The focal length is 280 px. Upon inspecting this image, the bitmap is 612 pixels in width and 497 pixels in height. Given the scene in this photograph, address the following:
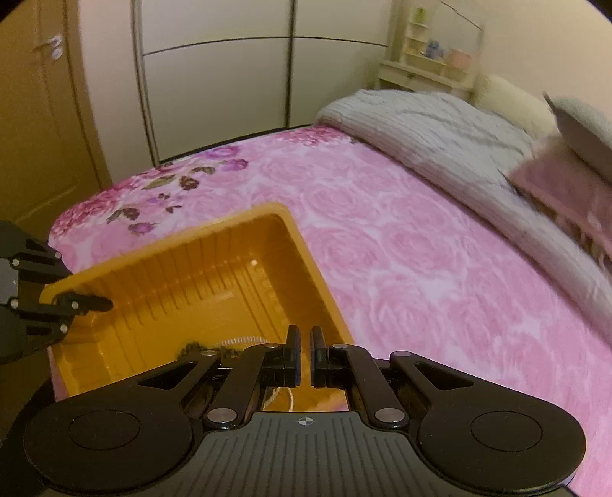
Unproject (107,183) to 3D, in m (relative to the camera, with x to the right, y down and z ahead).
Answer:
(-1.019, -0.415, 1.168)

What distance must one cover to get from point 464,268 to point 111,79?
149.4 centimetres

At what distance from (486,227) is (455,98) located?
32.37 inches

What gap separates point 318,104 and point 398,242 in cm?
159.3

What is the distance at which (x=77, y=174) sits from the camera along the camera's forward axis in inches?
40.58

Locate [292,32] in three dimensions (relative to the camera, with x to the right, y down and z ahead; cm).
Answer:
(-7.4, -132.0, 122.7)

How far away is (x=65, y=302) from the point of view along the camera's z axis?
174 millimetres

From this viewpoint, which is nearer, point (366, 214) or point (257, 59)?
point (366, 214)

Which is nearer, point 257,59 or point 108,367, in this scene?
point 108,367

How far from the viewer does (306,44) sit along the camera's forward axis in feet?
4.346

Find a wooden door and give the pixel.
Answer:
(41,114)

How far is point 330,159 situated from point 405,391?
24.47 inches

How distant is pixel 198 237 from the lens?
240 mm

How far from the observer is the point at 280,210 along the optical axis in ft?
0.911

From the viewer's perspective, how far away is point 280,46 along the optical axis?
4.141ft

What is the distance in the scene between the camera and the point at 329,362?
0.095m

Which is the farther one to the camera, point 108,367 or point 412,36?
point 412,36

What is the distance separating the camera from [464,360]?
323 mm
